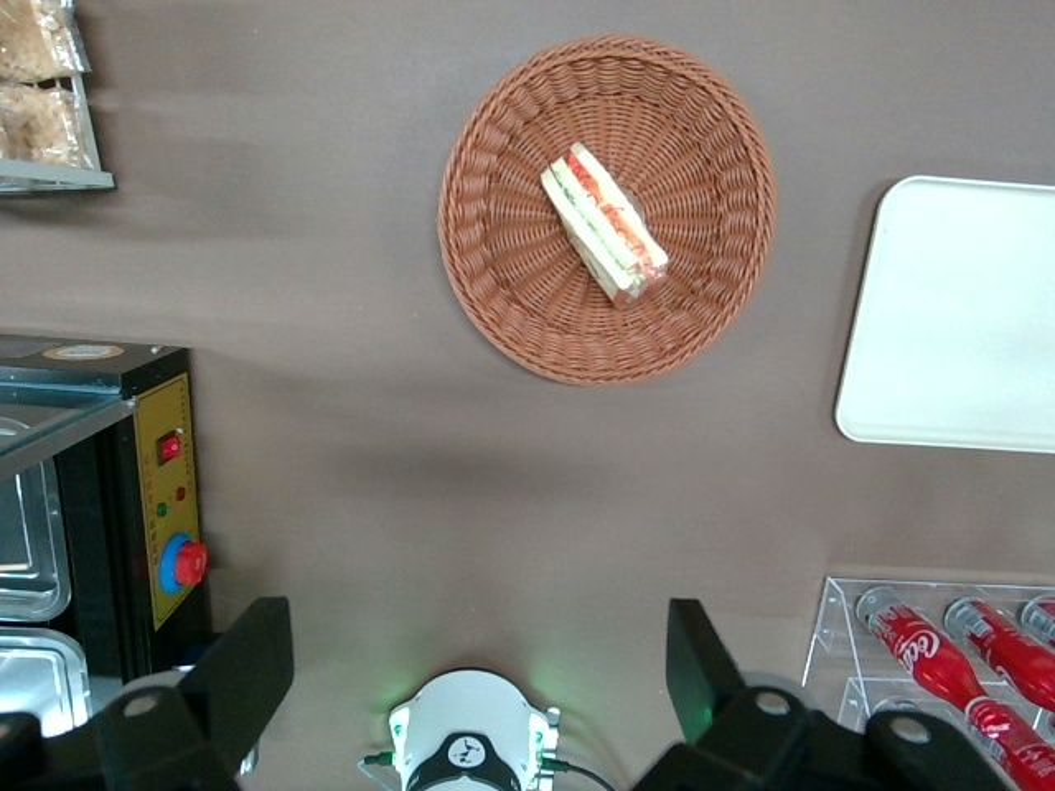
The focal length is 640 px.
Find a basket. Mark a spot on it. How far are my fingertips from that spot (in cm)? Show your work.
Where the fingertips would meet: at (484, 608), depth ≈ 16.3 cm
Basket: at (668, 127), depth ≈ 57.2 cm
Ahead = object depth − fingertip depth = 57.2 − 16.3 = 40.9 cm
Right of the fingertips ≈ 13.4 cm
Down from the fingertips ≈ -30.1 cm
Distance = √(ahead² + right² + down²) = √(40.9² + 13.4² + (-30.1)²) = 52.5 cm
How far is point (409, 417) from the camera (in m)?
0.659
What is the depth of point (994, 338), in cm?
64.9
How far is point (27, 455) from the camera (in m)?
0.414
